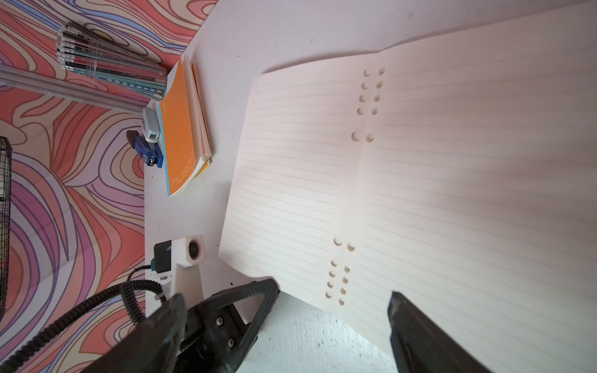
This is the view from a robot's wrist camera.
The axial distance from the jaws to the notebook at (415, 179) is 2.9 inches.
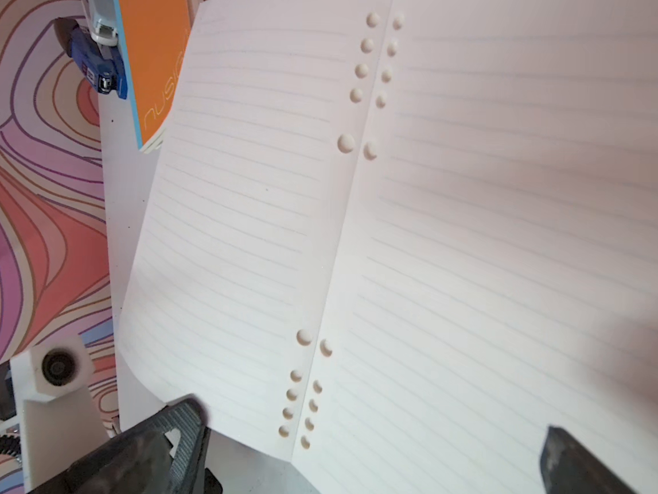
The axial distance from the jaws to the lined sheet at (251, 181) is 5.0 inches.
